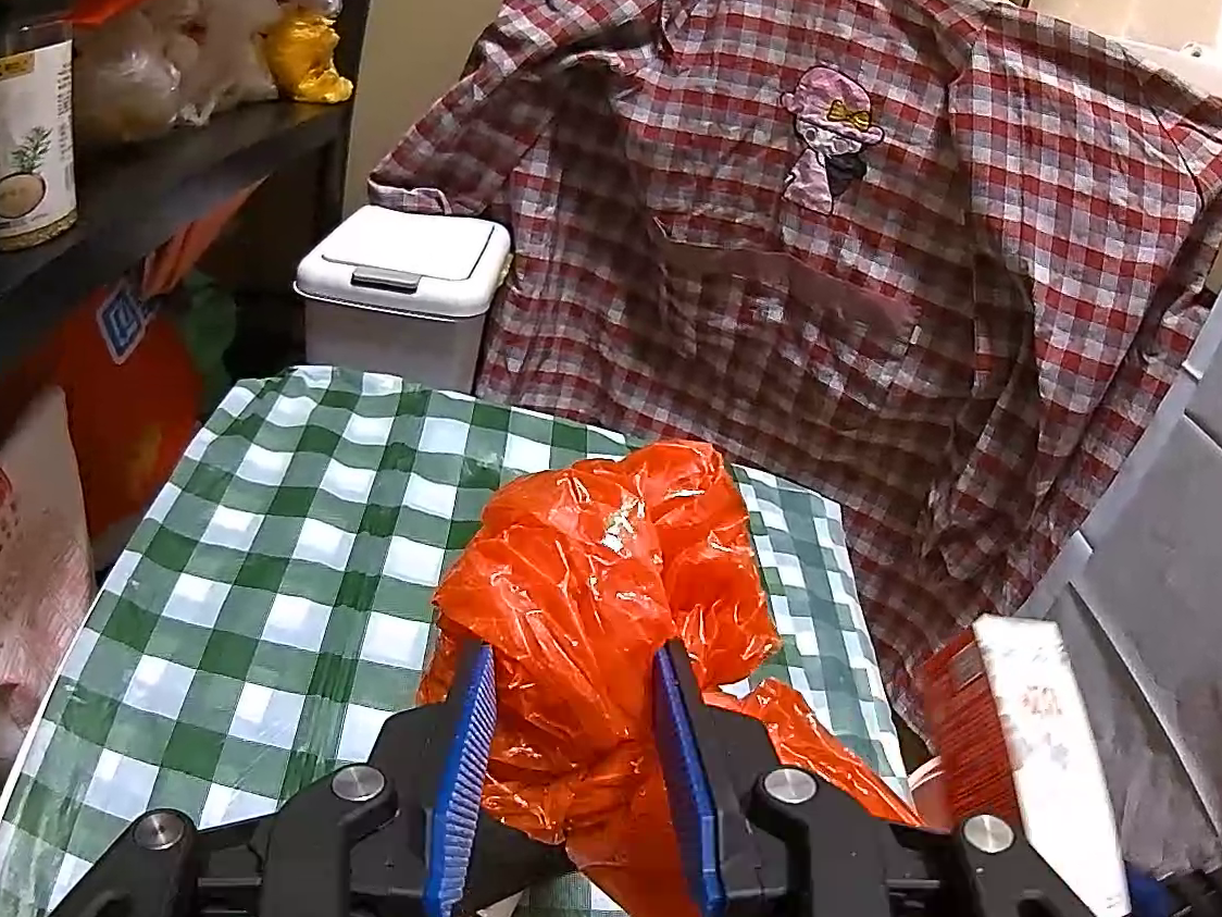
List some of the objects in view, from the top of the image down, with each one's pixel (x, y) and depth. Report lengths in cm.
1. yellow plastic bag: [299, 49], 57.7 cm
2. white trash bin: [409, 296], 58.4 cm

